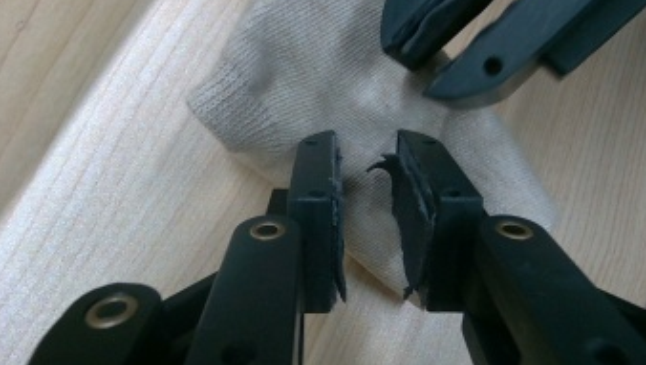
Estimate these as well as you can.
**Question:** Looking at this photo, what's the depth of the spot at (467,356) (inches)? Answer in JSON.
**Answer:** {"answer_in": 4.8}

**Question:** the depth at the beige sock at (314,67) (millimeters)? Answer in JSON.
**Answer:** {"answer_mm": 87}

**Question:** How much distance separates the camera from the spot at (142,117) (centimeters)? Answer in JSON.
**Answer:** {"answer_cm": 12.8}

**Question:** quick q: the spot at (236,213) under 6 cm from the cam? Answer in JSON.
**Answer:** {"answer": false}

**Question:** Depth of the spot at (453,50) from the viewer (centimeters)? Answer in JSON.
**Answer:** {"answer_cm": 14.8}

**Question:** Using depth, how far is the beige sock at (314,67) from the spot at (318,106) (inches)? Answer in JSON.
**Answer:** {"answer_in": 0.3}

